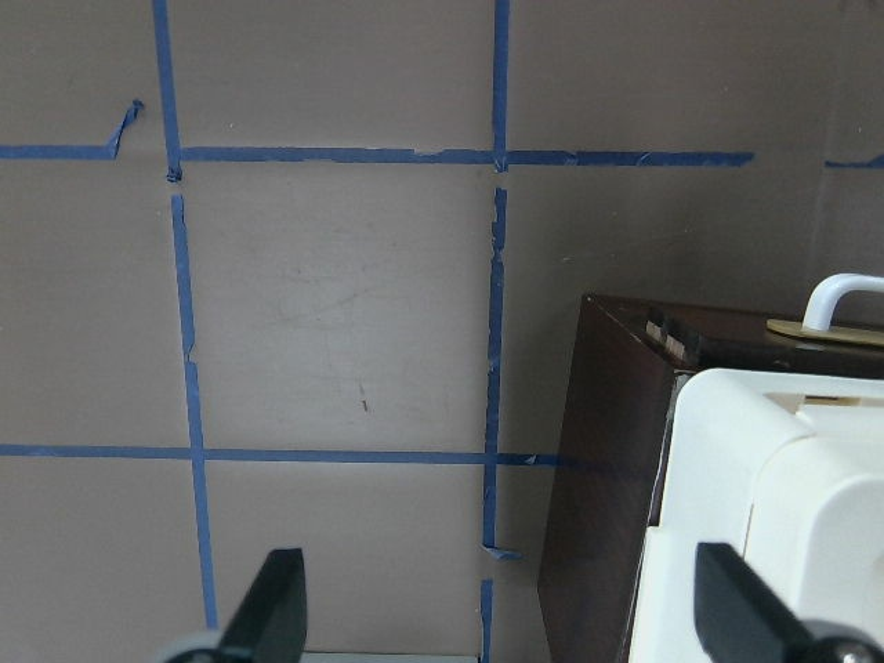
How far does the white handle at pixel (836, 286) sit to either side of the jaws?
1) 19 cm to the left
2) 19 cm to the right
2)

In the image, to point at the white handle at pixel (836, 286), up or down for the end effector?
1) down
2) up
2)

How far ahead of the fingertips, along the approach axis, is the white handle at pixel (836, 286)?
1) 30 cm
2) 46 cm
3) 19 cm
3)

